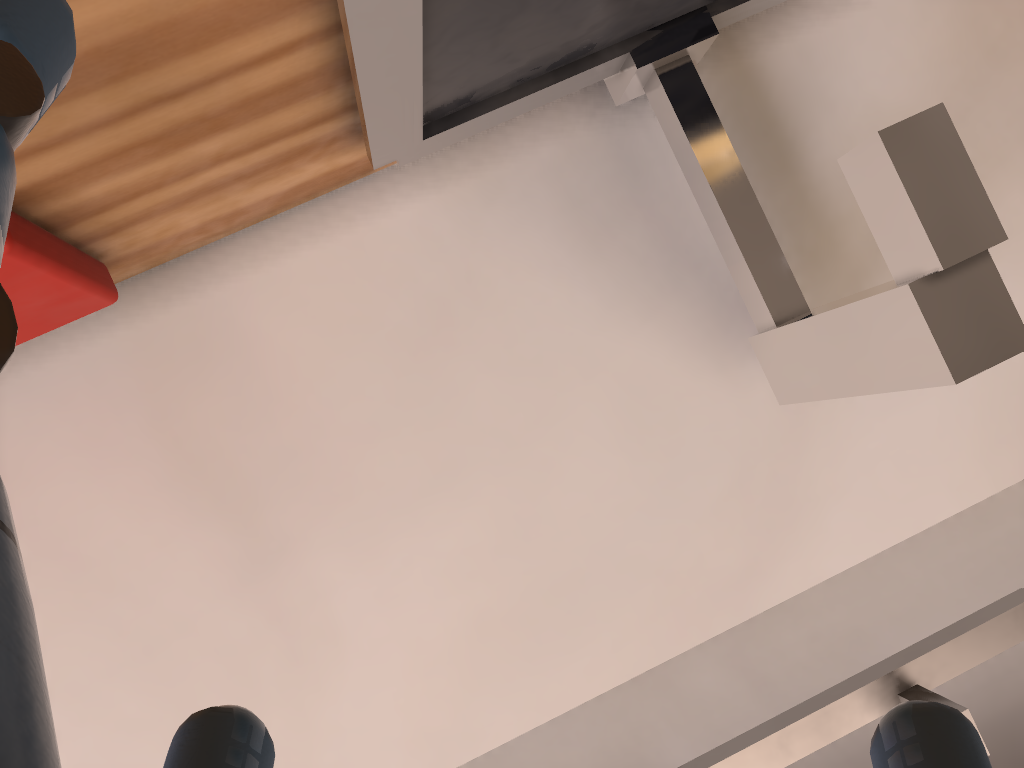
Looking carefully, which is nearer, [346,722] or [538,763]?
[346,722]

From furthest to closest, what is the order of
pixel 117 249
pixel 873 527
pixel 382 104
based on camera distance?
pixel 873 527, pixel 117 249, pixel 382 104

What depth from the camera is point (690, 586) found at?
32.46 inches

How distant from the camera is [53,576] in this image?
0.78 metres

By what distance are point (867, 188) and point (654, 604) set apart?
1.365ft

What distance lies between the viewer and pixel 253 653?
78.8 centimetres

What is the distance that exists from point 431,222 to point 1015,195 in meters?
0.53

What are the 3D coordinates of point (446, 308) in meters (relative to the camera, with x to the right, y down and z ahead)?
(-0.056, -0.064, 0.821)

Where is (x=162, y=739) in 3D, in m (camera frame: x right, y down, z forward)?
(-0.281, 0.286, 0.777)

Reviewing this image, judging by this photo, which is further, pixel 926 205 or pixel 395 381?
pixel 395 381

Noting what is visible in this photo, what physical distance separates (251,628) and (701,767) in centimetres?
40.0

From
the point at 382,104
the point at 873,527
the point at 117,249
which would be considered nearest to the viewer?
the point at 382,104

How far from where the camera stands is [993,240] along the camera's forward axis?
50.8 cm

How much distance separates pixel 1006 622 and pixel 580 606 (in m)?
0.38

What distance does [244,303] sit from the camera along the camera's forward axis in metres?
0.81

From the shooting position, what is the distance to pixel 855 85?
86.7 cm

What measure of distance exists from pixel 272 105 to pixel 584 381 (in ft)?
1.17

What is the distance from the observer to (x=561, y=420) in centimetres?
82.4

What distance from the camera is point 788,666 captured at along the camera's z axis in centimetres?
111.1

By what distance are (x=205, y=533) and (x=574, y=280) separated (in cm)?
37.3

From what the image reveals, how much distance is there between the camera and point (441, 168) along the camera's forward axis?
82.8 cm

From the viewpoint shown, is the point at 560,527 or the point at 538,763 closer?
the point at 560,527

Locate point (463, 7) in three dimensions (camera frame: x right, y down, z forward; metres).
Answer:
(-0.027, -0.210, 0.540)
